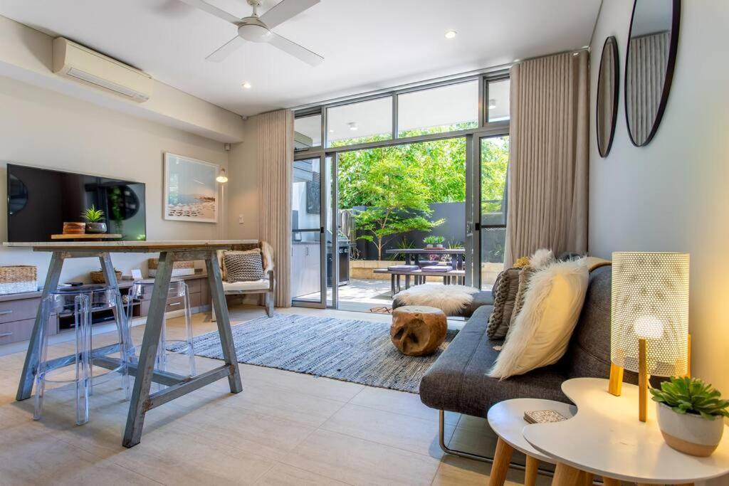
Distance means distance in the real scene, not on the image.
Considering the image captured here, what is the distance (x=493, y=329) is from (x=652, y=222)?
90 centimetres

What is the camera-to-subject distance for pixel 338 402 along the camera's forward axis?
2133 millimetres

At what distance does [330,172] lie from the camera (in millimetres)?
5062

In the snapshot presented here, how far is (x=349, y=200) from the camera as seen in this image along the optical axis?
371 inches

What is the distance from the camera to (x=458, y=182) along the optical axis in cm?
934

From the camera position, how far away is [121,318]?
2.27 m

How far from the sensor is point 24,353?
3.09 metres

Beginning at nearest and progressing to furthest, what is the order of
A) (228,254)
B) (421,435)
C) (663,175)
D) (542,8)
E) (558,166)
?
(663,175), (421,435), (542,8), (558,166), (228,254)

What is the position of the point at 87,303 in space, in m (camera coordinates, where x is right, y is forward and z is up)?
(-1.49, 2.00, -0.33)

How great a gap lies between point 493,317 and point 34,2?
3943mm

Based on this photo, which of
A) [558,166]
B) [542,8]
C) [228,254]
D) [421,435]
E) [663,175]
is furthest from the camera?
[228,254]

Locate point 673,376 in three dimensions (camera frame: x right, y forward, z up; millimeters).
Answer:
(798, 960, -344)

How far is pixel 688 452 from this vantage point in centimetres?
81

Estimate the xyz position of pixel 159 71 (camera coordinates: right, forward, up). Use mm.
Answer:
(-2165, 3914, 1808)

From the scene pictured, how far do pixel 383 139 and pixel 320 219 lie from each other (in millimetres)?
1355

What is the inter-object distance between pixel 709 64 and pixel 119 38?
4.06m

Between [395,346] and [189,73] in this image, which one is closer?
[395,346]

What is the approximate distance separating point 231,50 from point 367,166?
619 cm

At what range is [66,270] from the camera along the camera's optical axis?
3.69 metres

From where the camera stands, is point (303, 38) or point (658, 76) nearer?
point (658, 76)

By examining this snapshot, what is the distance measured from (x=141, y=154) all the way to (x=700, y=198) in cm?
501

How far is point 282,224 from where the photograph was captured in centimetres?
509

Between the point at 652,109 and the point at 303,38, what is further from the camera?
the point at 303,38
